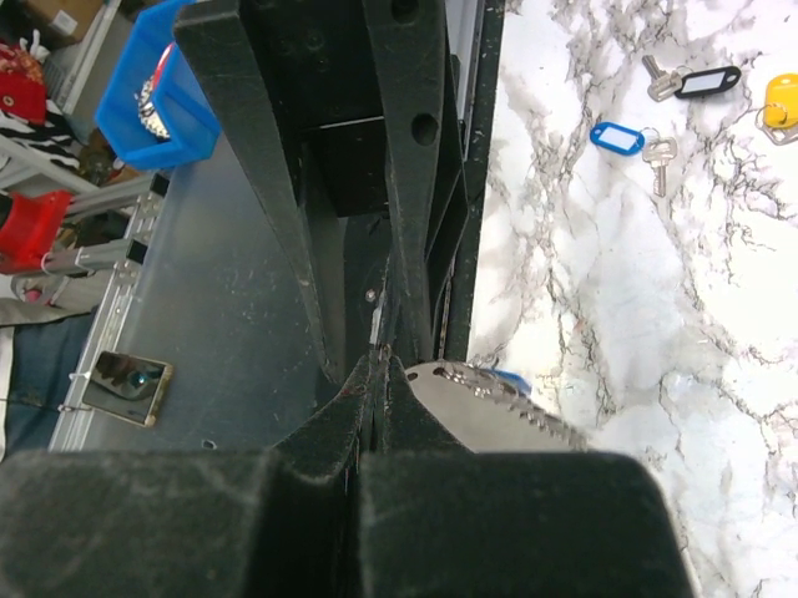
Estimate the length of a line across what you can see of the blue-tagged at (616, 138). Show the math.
True size ≈ 4.6 cm
Edge pixels: (591, 130), (642, 147)
Apparent size = √((642 − 591)² + (147 − 130)²) = 54 px
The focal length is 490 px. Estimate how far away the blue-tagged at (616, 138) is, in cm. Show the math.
Distance = focal length × true size / apparent size = 490 × 4.6 / 54 = 41.7 cm
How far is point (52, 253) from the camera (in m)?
0.84
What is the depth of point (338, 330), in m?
0.18
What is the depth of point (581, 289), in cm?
38.5
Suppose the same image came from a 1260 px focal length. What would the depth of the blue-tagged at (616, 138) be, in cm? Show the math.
Distance = focal length × true size / apparent size = 1260 × 4.6 / 54 = 107.3 cm
